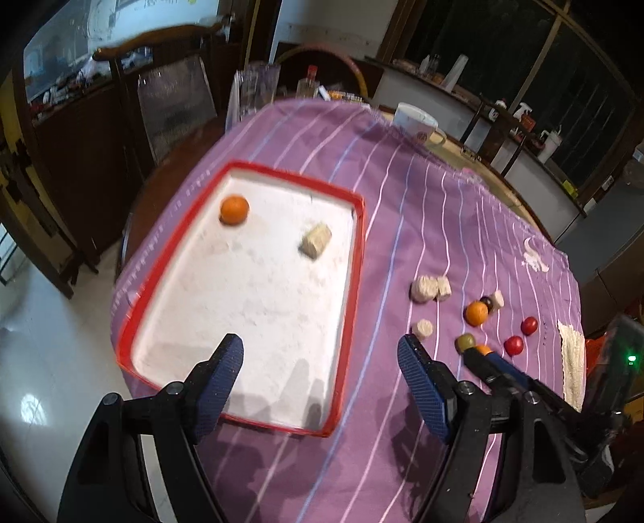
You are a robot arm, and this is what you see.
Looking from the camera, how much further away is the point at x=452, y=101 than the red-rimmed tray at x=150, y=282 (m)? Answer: 0.921
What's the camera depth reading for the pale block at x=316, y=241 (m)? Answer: 0.275
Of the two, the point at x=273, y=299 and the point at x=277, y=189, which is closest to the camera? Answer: point at x=273, y=299
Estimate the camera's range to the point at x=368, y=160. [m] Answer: 0.408
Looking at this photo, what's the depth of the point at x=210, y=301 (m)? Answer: 0.236
